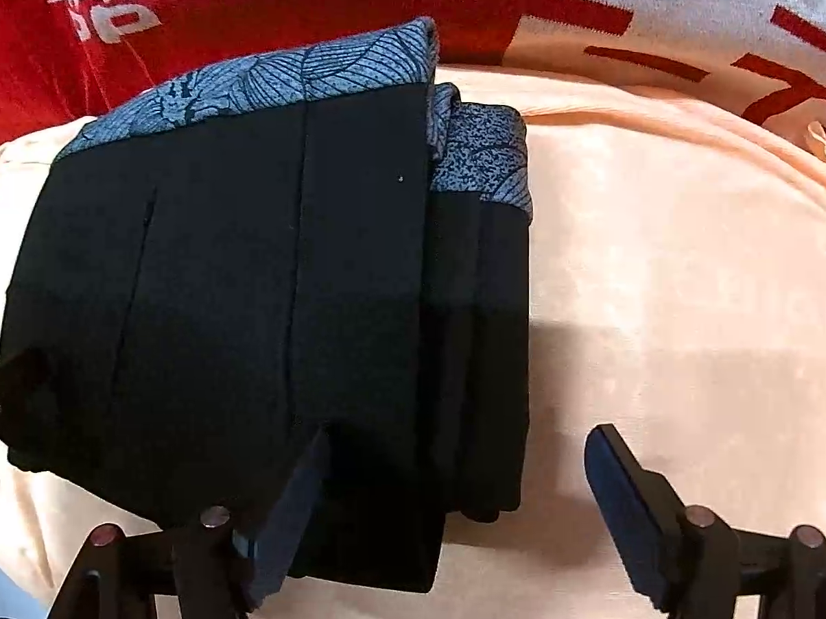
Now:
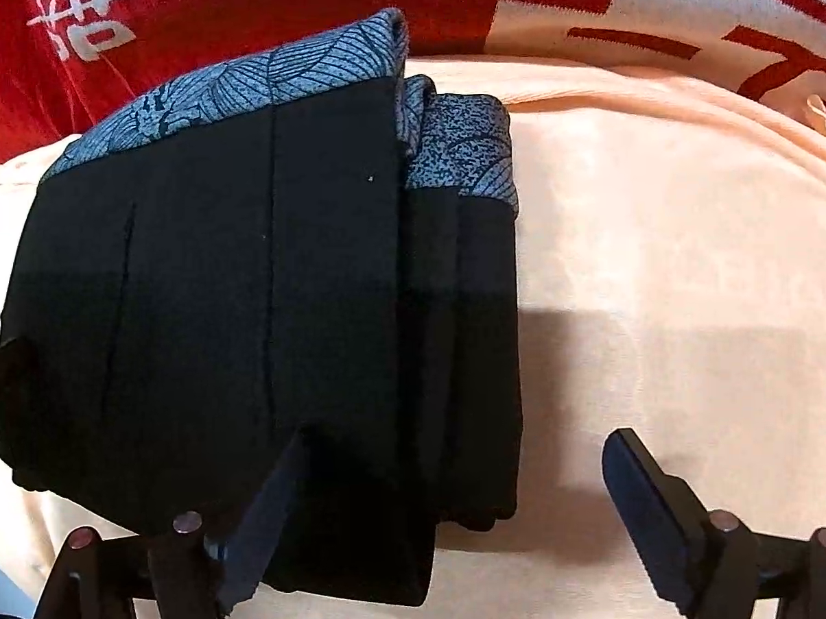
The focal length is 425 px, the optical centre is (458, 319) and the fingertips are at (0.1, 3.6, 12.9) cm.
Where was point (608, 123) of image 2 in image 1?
[620, 140]
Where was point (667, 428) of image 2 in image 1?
[668, 435]
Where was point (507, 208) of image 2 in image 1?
[523, 215]
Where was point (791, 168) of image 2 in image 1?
[791, 192]
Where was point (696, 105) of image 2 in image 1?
[704, 128]
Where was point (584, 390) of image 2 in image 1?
[587, 395]
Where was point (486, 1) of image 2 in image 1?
[510, 15]
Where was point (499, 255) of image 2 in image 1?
[515, 261]
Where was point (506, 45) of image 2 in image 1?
[525, 59]
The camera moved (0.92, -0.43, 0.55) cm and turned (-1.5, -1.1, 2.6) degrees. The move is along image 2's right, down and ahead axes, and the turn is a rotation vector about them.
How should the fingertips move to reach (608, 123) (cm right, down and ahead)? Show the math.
In image 1: (620, 140)
Lens distortion: significant, but it mostly cancels in the depth
Without the rotation = (620, 140) rotated by (1.5, 1.1, -2.6) degrees = (623, 118)
Disparity in x = 623 - 608 = 15 px
Pixels from centre = 623 - 458 = 165 px
Depth = (focal length × move right - pixels from centre × move ahead) / disparity = (425 × 0.92 - 165 × 0.55) / 15 = (391 - 90.75) / 15 = 300.25 / 15 = 20.0 cm
Right of the camera ≈ 8.1 cm
Down from the camera ≈ -10.5 cm
Offset = (right, down, depth) - fingertips = (8.1, -10.5, 20.0) - (0.1, 3.6, 12.9) = (8.0, -14.1, 7.1) cm
Between the fingers? no
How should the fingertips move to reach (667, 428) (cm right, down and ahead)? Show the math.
In image 1: (668, 435)
Lens distortion: too large to triangulate
Depth by eye ≈ 17.0 cm
Right of the camera ≈ 9.4 cm
Down from the camera ≈ 4.9 cm
Offset = (right, down, depth) - fingertips = (9.4, 4.9, 17.0) - (0.1, 3.6, 12.9) = (9.3, 1.3, 4.1) cm
Between the fingers? no
